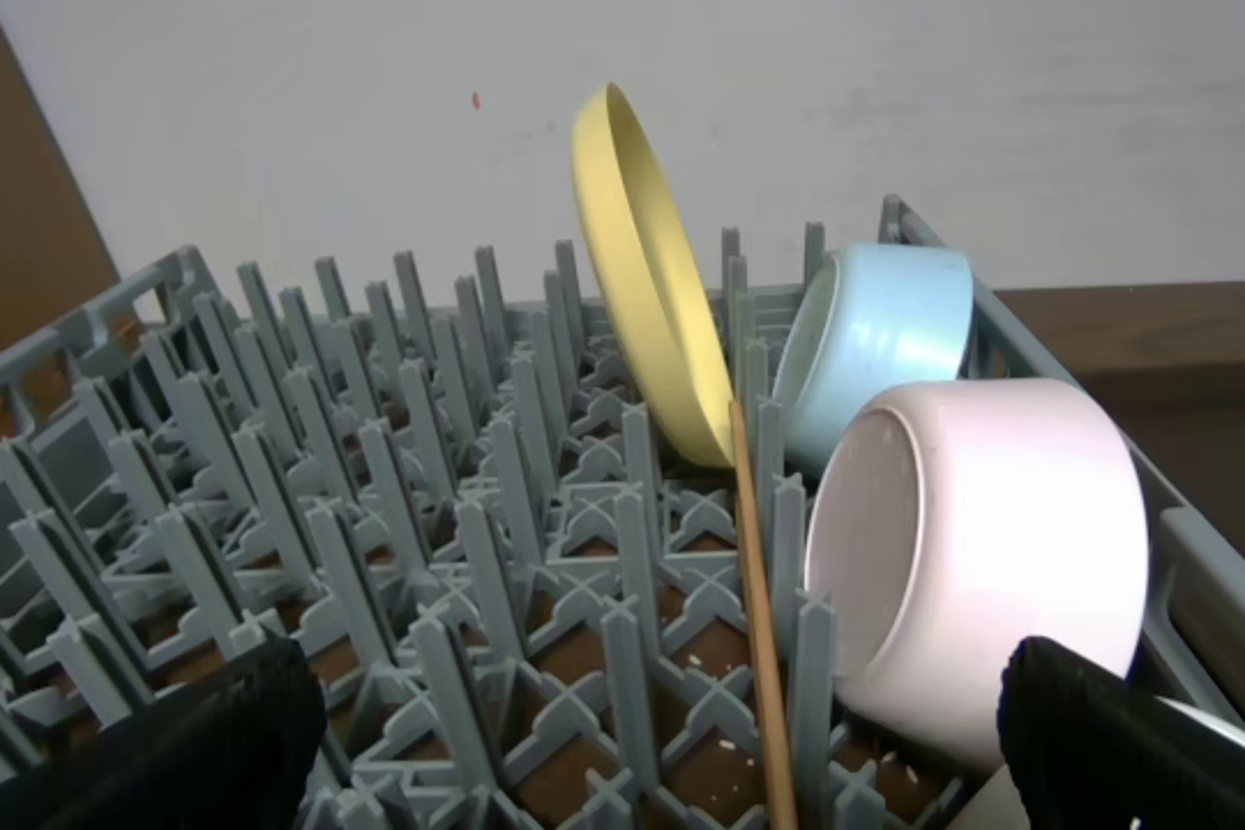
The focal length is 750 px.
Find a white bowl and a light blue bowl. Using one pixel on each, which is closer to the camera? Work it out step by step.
White bowl: pixel (978, 515), depth ≈ 18.2 cm
Light blue bowl: pixel (881, 326), depth ≈ 28.5 cm
Depths: 18.2 < 28.5
Closer: white bowl
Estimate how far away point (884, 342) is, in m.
0.28
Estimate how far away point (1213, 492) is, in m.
0.36
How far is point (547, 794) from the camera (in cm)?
25.7
